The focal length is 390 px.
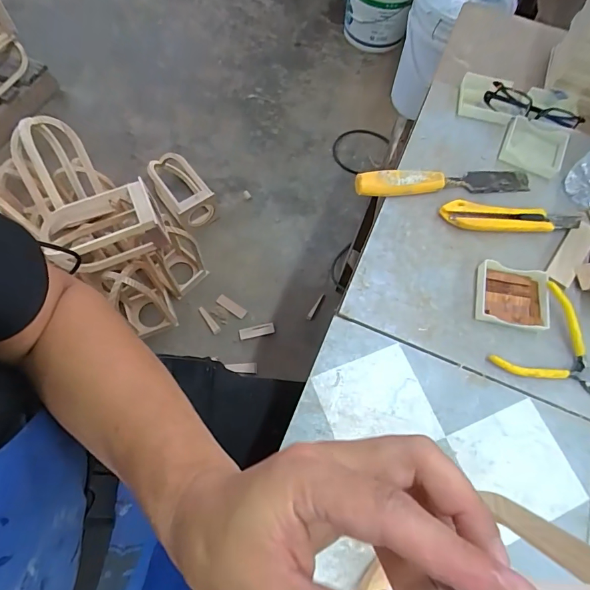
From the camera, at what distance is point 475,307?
45.2 cm

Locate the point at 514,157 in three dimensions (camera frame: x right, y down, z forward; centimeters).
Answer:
(29.7, -18.6, 53.3)

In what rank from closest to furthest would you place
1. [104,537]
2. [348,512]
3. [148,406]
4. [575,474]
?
[348,512]
[148,406]
[104,537]
[575,474]

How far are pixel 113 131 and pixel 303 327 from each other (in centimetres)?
103.5

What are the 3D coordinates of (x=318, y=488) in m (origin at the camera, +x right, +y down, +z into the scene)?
(0.010, 0.080, 0.163)

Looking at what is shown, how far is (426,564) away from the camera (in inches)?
5.47

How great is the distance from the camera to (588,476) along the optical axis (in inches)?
15.92

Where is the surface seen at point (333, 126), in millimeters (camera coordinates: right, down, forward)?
(142, -622, 1454)

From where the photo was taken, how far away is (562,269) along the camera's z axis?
18.42 inches

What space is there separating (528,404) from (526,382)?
0.076 feet

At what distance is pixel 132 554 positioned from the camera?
0.347 meters

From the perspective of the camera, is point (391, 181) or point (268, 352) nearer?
point (391, 181)

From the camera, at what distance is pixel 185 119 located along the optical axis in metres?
1.437

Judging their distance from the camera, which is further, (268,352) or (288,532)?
(268,352)

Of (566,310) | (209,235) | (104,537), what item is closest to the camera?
(104,537)

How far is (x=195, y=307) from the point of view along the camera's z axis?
117.4cm

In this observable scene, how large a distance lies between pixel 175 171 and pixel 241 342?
24.59 inches

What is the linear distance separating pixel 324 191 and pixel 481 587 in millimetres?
1300

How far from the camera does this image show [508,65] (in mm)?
623

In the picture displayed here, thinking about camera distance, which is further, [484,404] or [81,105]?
[81,105]

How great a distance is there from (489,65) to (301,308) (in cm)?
75.5

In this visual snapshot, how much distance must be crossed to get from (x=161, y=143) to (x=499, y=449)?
4.606ft

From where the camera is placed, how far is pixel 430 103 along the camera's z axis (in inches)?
22.37
